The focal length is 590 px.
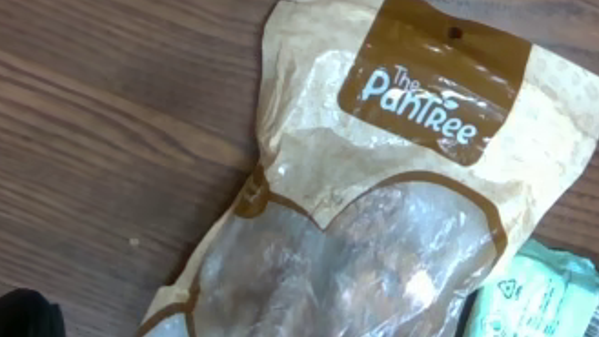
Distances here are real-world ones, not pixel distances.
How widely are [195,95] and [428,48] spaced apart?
0.353 feet

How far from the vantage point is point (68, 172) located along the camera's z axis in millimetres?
279

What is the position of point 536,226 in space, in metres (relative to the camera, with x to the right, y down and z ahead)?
(0.116, 0.029, 0.285)

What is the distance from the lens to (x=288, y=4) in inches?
10.23

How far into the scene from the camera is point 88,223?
283 mm

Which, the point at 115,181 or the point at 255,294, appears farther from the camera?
the point at 115,181

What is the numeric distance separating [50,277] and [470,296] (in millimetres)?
195

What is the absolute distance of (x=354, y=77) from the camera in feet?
0.801

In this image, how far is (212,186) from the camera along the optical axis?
0.281 m

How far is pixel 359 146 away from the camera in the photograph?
0.247m

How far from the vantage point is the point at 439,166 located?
0.251 m

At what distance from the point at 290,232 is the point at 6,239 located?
136 millimetres

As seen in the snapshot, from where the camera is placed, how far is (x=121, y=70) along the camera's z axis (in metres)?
0.273

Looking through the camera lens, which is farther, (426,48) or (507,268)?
(507,268)

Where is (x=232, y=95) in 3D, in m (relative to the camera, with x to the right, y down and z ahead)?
(-0.031, -0.034, 0.274)

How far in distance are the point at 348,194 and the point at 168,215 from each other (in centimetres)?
9.0

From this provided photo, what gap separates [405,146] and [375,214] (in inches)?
1.22

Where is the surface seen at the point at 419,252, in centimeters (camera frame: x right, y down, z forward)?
(5.1, 3.5, 25.2)

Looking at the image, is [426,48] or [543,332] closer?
[426,48]

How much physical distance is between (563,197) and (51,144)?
243mm

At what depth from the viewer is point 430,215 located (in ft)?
0.821
